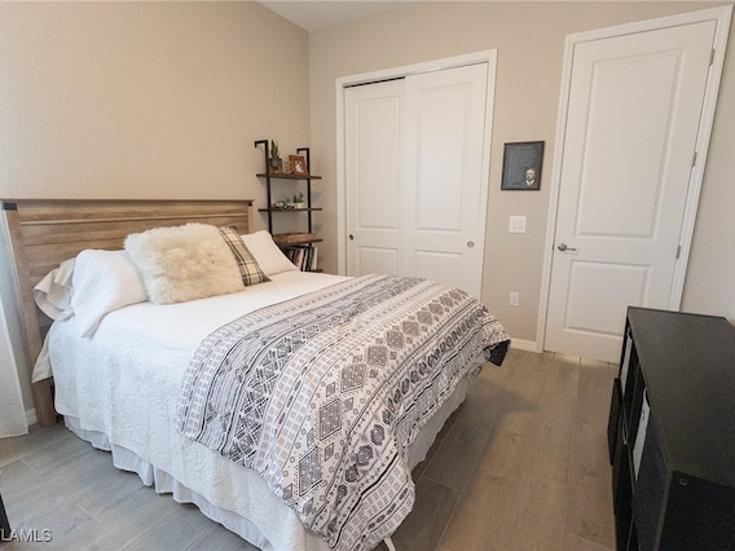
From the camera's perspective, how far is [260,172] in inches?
125

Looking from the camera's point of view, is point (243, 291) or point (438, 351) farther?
point (243, 291)

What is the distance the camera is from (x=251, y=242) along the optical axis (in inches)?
103

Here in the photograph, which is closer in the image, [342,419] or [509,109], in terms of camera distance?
[342,419]

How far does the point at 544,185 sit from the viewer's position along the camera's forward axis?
2709 millimetres

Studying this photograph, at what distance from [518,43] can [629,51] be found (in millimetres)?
720

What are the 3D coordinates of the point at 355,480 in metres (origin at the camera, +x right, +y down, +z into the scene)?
(-0.03, 0.58, 1.02)

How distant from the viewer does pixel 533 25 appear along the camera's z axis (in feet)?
8.44

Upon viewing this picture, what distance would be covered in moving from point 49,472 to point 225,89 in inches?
102

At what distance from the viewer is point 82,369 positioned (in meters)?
1.71

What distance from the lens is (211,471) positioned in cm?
127

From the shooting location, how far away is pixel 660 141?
2.33 meters

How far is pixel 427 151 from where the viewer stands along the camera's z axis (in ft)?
10.3

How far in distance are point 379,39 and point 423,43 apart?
1.38 feet

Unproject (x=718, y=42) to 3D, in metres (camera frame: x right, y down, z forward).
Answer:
(2.08, -1.38, 2.10)

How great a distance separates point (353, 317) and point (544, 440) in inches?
48.3

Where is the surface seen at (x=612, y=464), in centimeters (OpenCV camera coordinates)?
(111, 86, 162)

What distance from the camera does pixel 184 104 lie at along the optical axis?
8.35 feet

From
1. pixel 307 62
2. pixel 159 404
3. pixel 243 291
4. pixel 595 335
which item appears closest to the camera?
pixel 159 404

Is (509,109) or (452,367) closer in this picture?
(452,367)

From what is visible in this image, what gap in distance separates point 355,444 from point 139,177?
7.29 ft

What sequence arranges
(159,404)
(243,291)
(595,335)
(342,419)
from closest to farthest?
(342,419), (159,404), (243,291), (595,335)

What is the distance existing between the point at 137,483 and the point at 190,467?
1.60 feet
